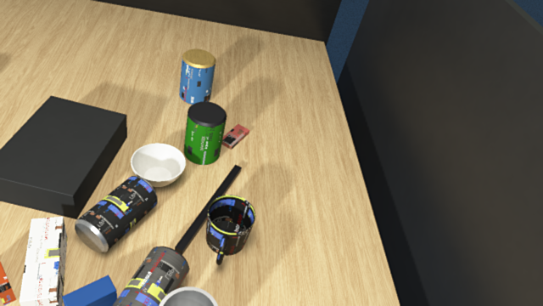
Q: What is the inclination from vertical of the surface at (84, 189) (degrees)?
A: 0 deg
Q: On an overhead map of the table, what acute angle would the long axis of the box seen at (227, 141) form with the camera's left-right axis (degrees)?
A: 60 deg
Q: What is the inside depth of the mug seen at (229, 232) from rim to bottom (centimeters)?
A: 6.7 centimeters
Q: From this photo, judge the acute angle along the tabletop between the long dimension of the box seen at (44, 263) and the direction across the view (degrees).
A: 74 deg
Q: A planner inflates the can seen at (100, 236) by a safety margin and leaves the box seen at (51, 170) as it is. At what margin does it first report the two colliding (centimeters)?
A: 2.6 centimeters
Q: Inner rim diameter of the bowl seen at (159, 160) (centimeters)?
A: 9.3 centimeters
